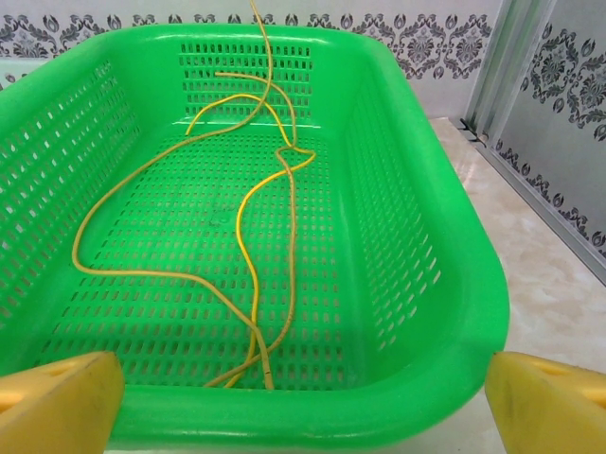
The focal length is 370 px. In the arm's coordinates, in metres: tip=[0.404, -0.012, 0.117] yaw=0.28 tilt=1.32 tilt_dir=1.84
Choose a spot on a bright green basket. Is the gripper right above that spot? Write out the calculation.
Bright green basket: at (427, 236)
Going straight down, the gripper lands at: (305, 398)
Offset right in the picture ≈ 0.057 m
Offset up in the picture ≈ 0.077 m
Picture right, in the arm's axes = (cos(yaw), sin(yaw)) = (cos(0.28), sin(0.28)) = (0.961, 0.276)
Picture up, in the arm's axes = (-sin(yaw), cos(yaw)) = (-0.276, 0.961)
Move = offset right × picture right + offset up × picture up = 0.057 × (0.961, 0.276) + 0.077 × (-0.276, 0.961) = (0.034, 0.090) m
Goal = tip + move = (0.404, -0.012) + (0.034, 0.090) = (0.438, 0.078) m
Distance to move = √(0.034² + 0.090²) = 0.096 m
Lined up (within 0.02 m)? 0.096 ≥ 0.02, so no
